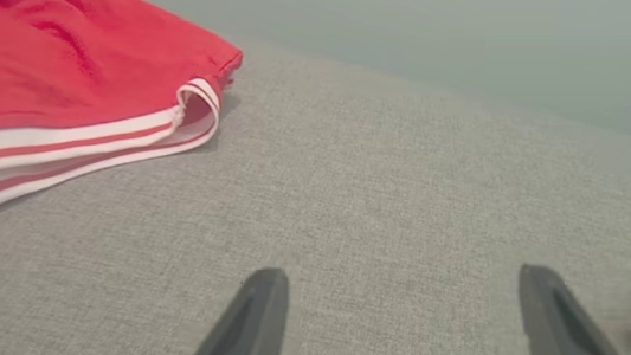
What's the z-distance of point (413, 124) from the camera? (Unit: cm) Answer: It's 35.9 centimetres away.
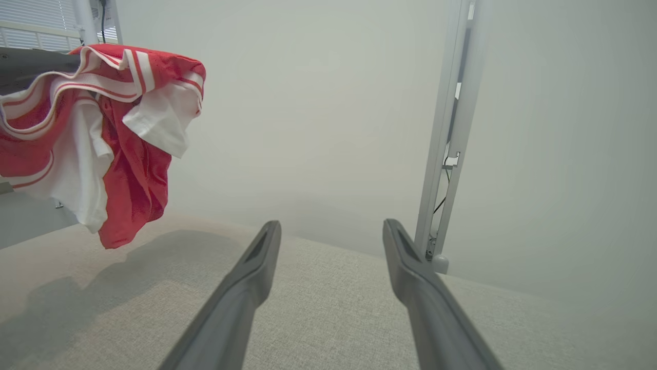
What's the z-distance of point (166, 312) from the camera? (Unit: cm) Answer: It's 26.4 centimetres away.
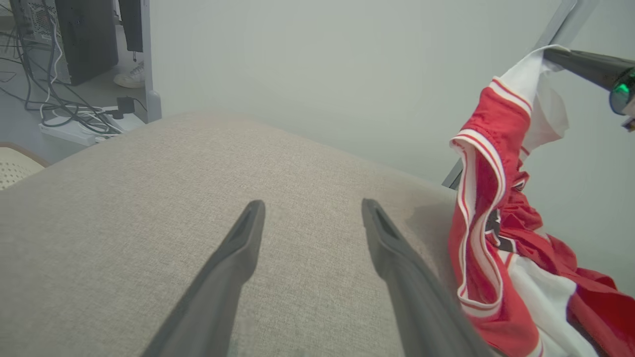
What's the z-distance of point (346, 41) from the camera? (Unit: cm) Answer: It's 60.7 centimetres away.
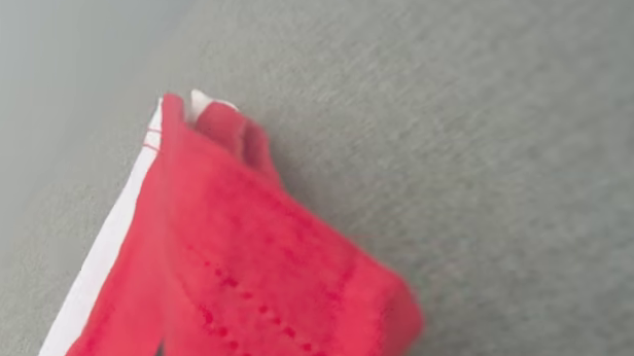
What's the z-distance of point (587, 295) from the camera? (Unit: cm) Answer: It's 7.4 centimetres away.
